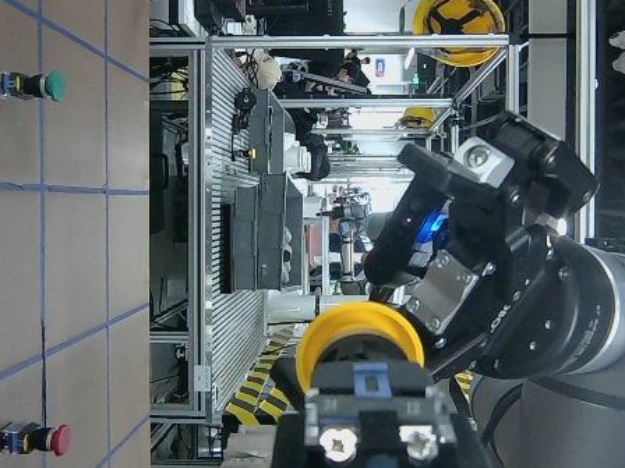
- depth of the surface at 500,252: 27.5 centimeters
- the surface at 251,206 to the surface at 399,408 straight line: 193.5 centimeters
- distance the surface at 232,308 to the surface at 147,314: 70.9 centimeters
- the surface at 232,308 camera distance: 202.2 centimeters
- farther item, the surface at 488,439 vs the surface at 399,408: The surface at 488,439
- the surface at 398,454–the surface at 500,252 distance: 16.3 centimeters
